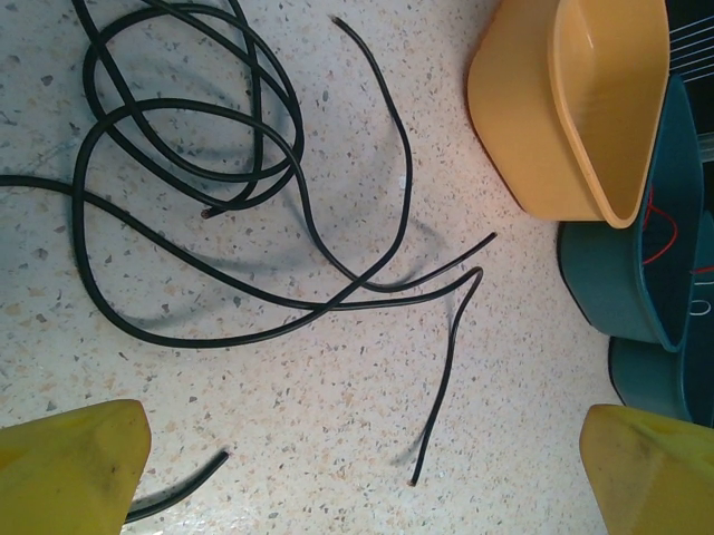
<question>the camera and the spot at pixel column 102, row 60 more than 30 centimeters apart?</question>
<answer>Nope</answer>
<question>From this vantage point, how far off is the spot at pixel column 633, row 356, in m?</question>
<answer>The spot at pixel column 633, row 356 sits about 0.426 meters away.</answer>
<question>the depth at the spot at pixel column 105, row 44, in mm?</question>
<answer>It's roughly 142 millimeters from the lens.</answer>
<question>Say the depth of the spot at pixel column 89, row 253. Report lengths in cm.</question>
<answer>13.9 centimeters or so.</answer>
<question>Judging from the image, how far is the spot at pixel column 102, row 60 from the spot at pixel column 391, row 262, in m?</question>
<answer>Roughly 0.152 meters.</answer>
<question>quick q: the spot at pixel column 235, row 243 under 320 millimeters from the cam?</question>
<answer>Yep</answer>
